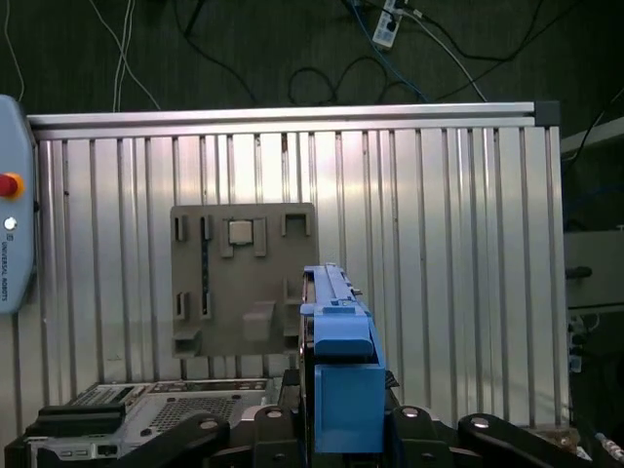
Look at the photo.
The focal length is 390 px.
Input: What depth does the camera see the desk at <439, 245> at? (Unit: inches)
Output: 22.7
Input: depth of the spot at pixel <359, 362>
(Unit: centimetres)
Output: 11.7
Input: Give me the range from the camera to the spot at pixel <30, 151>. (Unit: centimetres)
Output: 52.0
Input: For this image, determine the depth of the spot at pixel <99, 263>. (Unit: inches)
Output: 22.0
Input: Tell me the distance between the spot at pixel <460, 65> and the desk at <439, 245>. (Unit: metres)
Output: 1.136
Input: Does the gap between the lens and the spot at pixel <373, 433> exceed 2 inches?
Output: Yes.
